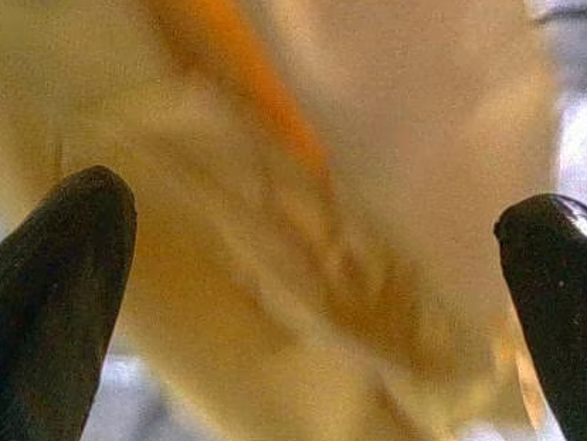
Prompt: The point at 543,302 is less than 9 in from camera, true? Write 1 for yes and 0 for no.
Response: 1

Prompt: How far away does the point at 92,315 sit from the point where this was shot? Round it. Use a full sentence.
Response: The range from the camera to the point at 92,315 is 3 in.

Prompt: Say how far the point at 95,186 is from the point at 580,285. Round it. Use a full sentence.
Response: distance from the point at 95,186 to the point at 580,285 is roughly 3 in

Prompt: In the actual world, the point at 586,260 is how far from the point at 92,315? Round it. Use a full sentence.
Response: The vector from the point at 586,260 to the point at 92,315 has a length of 3 in.

